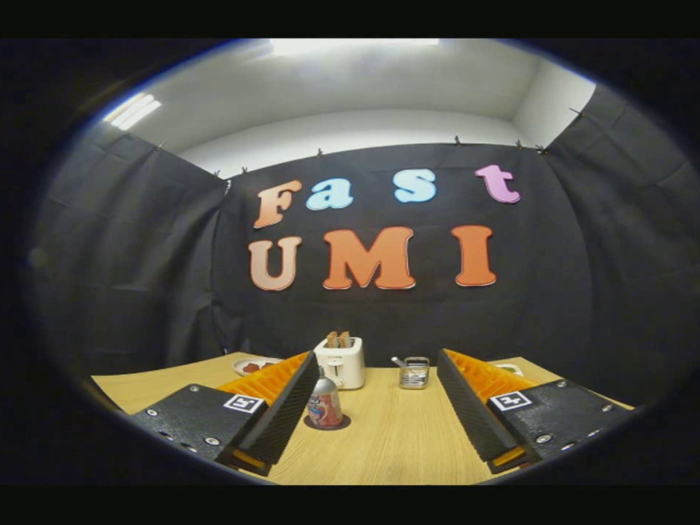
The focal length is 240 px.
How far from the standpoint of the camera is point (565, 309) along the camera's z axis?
724 millimetres

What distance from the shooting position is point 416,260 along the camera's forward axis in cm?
96.4

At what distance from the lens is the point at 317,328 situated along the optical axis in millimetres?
1042

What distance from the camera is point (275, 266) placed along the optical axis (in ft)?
3.789

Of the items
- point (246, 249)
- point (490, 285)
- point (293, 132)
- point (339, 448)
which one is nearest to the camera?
point (339, 448)

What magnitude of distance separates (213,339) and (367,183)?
123.0cm

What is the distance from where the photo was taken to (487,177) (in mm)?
942

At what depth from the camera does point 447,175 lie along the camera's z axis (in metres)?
0.996

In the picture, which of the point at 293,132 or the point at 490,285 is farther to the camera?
the point at 293,132

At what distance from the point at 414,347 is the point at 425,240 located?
1.709 ft

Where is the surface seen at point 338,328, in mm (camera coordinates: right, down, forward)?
(-55, 330, 1015)

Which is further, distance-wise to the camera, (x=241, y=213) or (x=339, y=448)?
(x=241, y=213)

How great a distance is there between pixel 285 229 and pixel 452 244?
0.792 m

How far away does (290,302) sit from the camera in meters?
1.100

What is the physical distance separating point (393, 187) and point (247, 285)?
0.932 meters

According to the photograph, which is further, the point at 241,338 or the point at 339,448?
the point at 241,338

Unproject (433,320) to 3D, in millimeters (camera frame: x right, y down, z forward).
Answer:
(339, 273, 904)

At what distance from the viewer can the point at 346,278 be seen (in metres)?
1.039

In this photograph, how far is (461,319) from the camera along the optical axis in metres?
0.872

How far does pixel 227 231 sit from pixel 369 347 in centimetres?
104.0

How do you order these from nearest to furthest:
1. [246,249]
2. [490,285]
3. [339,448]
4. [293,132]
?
1. [339,448]
2. [490,285]
3. [246,249]
4. [293,132]

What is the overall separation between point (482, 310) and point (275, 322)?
0.952 metres

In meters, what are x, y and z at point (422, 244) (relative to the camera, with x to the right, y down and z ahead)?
(0.301, -0.086, 0.968)
